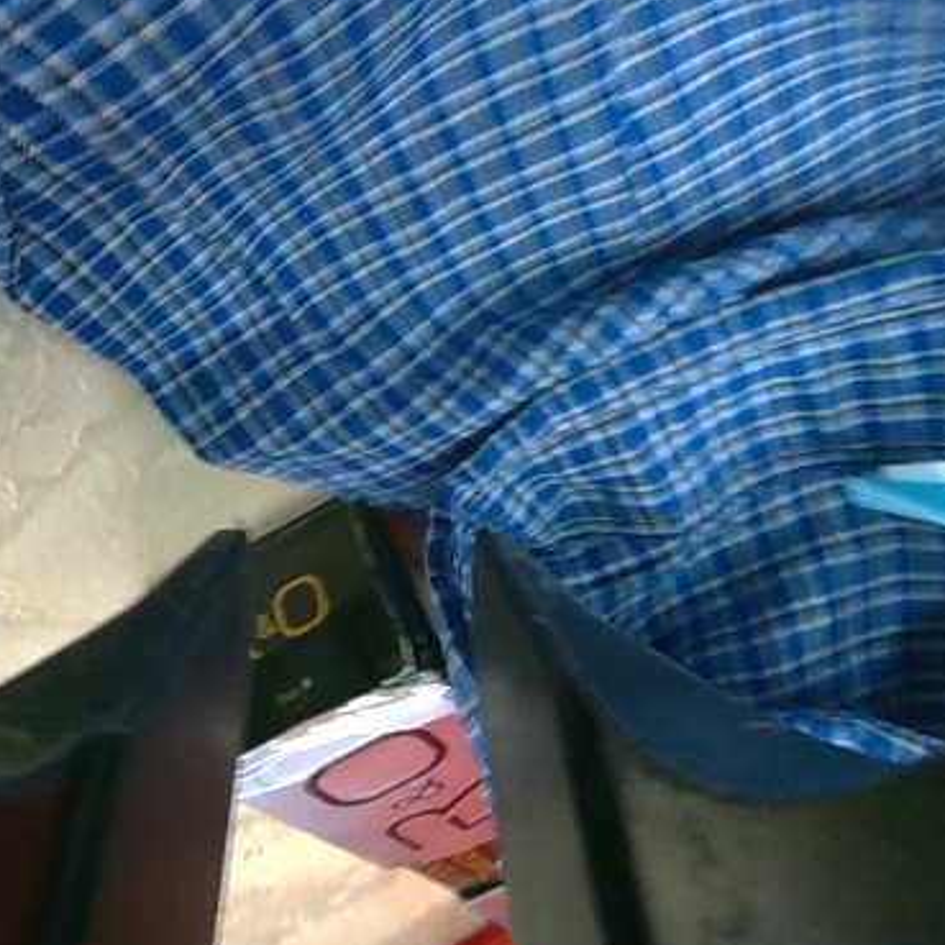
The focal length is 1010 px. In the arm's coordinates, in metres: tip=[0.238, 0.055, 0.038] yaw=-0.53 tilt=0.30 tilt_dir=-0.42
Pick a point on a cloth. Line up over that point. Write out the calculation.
Cloth: at (554, 129)
Spot straight below the gripper: (333, 475)
Gap right in the picture ≈ 0.034 m
Gap up in the picture ≈ 0.051 m
Picture right, in the arm's axes = (cos(yaw), sin(yaw)) = (cos(-0.53), sin(-0.53)) = (0.863, -0.506)
Picture up, in the arm's axes = (-sin(yaw), cos(yaw)) = (0.506, 0.863)
Move = gap right * picture right + gap up * picture up = 0.034 * (0.863, -0.506) + 0.051 * (0.506, 0.863) = (0.055, 0.027) m
New position = tip + move = (0.238, 0.055) + (0.055, 0.027) = (0.293, 0.082) m
Distance to move = sqrt(0.055^2 + 0.027^2) = 0.061 m
Lined up before moving (within 0.02 m)? 0.061 >= 0.02, so no
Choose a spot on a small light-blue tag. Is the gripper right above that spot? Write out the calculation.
Small light-blue tag: at (925, 492)
Spot straight below the gripper: (333, 475)
Gap right in the picture ≈ 0.088 m
Gap up in the picture ≈ 0.000 m
Picture right, in the arm's axes = (cos(yaw), sin(yaw)) = (cos(-0.53), sin(-0.53)) = (0.863, -0.506)
Picture up, in the arm's axes = (-sin(yaw), cos(yaw)) = (0.506, 0.863)
Move = gap right * picture right + gap up * picture up = 0.088 * (0.863, -0.506) + 0.000 * (0.506, 0.863) = (0.076, -0.045) m
New position = tip + move = (0.238, 0.055) + (0.076, -0.045) = (0.314, 0.010) m
Distance to move = sqrt(0.076^2 + (-0.045)^2) = 0.088 m
Lined up (within 0.02 m)? 0.088 >= 0.02, so no
